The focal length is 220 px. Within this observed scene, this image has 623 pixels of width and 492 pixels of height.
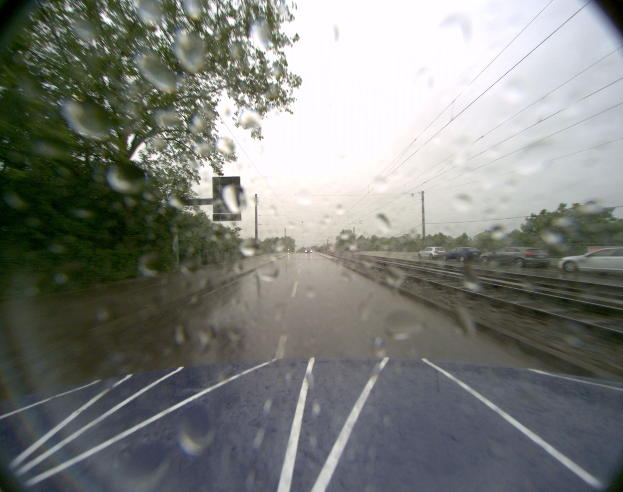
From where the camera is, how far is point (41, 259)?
22.4ft

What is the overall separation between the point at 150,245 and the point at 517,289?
1772 cm

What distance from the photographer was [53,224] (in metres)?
7.10

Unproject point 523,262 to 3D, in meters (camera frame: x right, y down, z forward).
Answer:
(14.66, 0.97, 15.20)

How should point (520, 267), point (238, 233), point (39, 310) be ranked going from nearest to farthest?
point (39, 310), point (520, 267), point (238, 233)

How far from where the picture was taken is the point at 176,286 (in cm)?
908

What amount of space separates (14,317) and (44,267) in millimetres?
2264

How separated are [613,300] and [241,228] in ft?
92.4

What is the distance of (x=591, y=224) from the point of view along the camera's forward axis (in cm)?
2042

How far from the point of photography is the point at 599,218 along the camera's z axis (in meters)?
20.1

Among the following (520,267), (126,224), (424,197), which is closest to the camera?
(126,224)

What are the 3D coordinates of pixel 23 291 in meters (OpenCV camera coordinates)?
(-8.34, 1.23, 6.30)

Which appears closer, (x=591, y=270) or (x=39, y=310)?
(x=39, y=310)

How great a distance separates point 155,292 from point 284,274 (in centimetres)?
688

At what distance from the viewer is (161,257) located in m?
12.2

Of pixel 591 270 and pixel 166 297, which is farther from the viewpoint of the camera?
pixel 591 270

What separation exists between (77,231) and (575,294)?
52.6ft

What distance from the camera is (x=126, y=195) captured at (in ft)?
33.0

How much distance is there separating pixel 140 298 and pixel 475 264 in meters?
24.8

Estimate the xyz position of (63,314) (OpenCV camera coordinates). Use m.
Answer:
(-6.13, 1.62, 5.37)

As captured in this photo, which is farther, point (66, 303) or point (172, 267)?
point (172, 267)

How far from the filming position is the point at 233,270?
15409mm

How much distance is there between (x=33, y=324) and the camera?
468 centimetres
